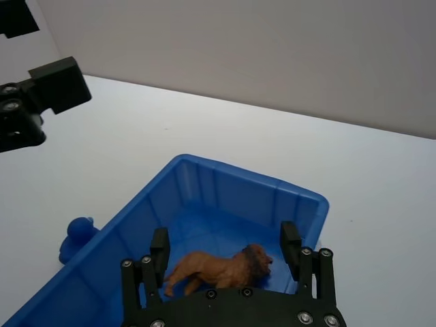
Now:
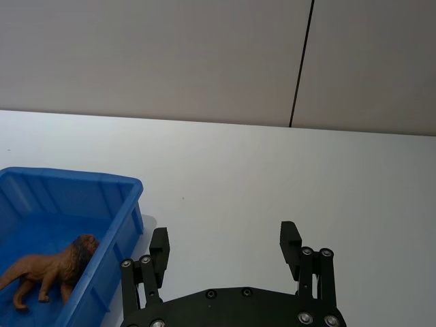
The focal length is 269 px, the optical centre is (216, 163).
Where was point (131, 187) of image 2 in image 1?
[315, 204]
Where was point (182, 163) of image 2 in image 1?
[346, 174]
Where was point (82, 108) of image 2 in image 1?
[230, 93]
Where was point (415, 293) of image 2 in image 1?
out of view
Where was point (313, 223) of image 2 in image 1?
out of view
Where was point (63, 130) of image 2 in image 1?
[213, 115]
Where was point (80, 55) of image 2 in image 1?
[243, 38]
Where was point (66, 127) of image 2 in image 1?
[215, 112]
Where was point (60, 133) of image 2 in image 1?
[210, 118]
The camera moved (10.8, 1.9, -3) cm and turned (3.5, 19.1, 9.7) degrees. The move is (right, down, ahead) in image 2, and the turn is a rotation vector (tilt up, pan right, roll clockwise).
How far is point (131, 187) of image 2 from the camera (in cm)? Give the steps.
Match in image 1: (315, 204)
Lens distortion: small
Corrected for the turn = (315, 204) rotated by (-3.5, -19.1, -9.7) degrees = (228, 209)
Parallax in x = 228 − 131 = 97 px
Pixels from centre = 228 − 216 = 12 px
Depth = (focal length × move right − pixels from centre × move ahead) ÷ parallax = (269 × 10.8 − 12 × (-3)) ÷ 97 = (2905.2 − (-36)) ÷ 97 = 2941.2 ÷ 97 = 30.3 cm
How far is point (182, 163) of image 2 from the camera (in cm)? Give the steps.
Match in image 1: (346, 174)
Lens distortion: small
Corrected for the turn = (346, 174) rotated by (-3.5, -19.1, -9.7) degrees = (249, 176)
Parallax in x = 249 − 182 = 67 px
Pixels from centre = 249 − 216 = 33 px
Depth = (focal length × move right − pixels from centre × move ahead) ÷ parallax = (269 × 10.8 − 33 × (-3)) ÷ 67 = (2905.2 − (-99)) ÷ 67 = 3004.2 ÷ 67 = 44.8 cm
